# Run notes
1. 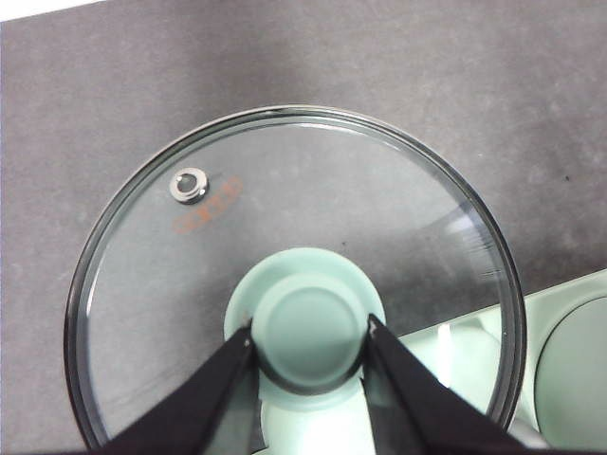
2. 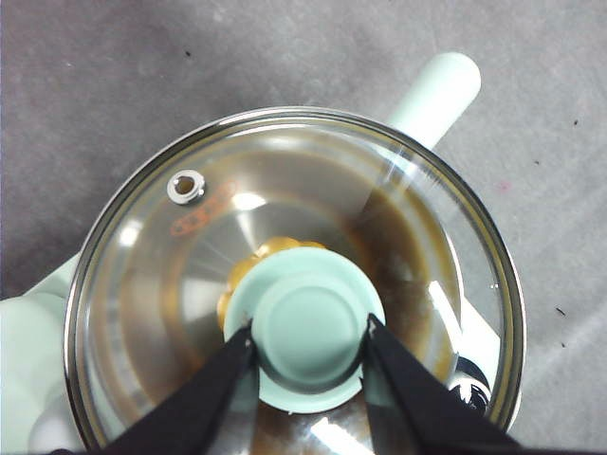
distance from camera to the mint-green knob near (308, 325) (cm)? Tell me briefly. Roughly 11 centimetres from the viewpoint.
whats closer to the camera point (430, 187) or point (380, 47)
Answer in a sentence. Point (430, 187) is closer to the camera.
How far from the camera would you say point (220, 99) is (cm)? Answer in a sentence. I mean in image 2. It's about 33 centimetres away.
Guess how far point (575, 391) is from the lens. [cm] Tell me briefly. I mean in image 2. About 34 centimetres from the camera.
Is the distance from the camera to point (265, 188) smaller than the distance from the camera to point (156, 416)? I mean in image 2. No.
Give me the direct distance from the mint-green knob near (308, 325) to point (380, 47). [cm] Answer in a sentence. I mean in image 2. They're about 31 centimetres apart.
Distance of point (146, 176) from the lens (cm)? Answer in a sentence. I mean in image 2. It's roughly 15 centimetres from the lens.
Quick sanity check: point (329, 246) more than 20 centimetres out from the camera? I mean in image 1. Yes.
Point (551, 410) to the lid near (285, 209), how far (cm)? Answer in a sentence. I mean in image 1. I get 24 centimetres.
